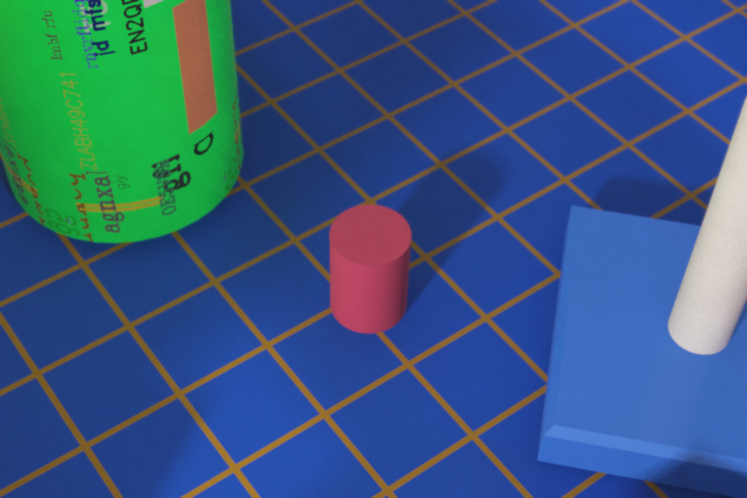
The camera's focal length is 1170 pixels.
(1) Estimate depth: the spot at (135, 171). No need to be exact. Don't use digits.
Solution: two hundred ninety-two millimetres
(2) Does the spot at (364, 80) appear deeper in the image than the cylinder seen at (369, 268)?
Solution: yes
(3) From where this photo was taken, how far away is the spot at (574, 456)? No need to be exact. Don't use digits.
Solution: two hundred seventy millimetres
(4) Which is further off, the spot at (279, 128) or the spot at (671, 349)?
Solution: the spot at (279, 128)
